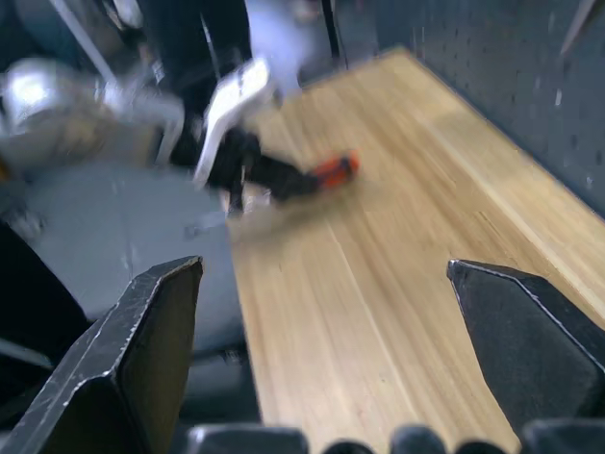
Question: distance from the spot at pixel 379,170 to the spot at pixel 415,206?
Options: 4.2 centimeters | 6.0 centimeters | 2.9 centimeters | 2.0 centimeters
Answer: 6.0 centimeters

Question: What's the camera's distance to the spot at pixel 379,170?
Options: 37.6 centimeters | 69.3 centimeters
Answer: 37.6 centimeters

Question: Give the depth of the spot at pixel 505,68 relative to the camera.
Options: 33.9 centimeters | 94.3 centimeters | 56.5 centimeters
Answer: 33.9 centimeters

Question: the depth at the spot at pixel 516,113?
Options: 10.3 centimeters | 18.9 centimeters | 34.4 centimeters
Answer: 34.4 centimeters

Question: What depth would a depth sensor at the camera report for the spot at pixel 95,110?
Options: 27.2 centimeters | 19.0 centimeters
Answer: 27.2 centimeters

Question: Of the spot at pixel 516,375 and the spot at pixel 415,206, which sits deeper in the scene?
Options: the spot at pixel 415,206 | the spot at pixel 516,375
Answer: the spot at pixel 415,206

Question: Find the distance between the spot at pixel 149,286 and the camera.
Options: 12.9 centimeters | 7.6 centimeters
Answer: 7.6 centimeters

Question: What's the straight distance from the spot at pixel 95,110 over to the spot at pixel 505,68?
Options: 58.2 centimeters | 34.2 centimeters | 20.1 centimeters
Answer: 34.2 centimeters

